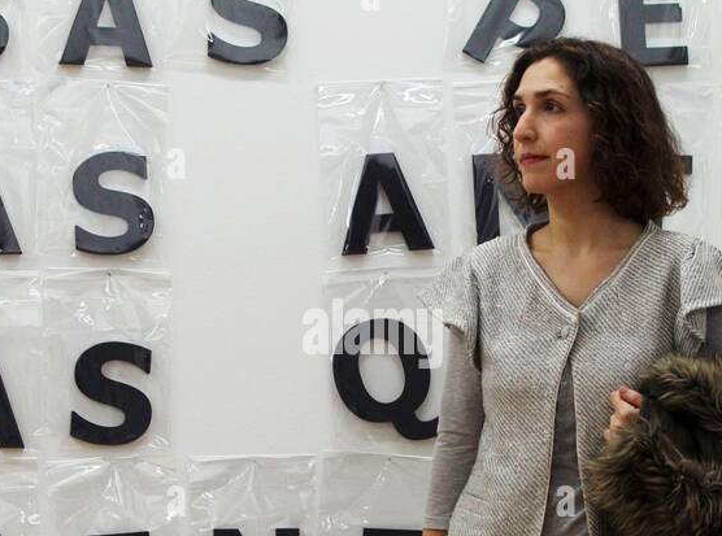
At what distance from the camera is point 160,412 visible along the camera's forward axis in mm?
2429

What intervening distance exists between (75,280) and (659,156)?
110cm

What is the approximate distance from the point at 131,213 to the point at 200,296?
0.64 feet

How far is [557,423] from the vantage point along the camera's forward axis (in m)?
1.81

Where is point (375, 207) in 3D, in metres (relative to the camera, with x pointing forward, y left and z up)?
(2.45, -0.03, 0.11)

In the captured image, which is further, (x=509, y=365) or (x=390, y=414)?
(x=390, y=414)

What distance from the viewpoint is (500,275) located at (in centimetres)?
192

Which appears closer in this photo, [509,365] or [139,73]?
[509,365]

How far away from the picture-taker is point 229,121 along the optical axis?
8.10 ft

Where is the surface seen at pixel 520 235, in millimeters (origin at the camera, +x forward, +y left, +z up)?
(1961, -232, 46)

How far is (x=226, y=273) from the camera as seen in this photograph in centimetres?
245

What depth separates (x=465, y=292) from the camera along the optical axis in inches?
76.1

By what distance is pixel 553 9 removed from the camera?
2482mm

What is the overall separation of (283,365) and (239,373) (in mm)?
82

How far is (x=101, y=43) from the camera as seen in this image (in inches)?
97.5

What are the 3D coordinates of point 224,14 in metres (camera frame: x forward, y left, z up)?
(2.48, 0.25, 0.46)

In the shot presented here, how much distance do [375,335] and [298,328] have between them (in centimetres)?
14

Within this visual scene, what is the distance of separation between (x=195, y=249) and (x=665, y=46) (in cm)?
94

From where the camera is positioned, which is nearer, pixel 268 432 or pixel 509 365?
pixel 509 365

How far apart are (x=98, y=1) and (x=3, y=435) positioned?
805 mm

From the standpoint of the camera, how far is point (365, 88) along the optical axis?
2472 mm
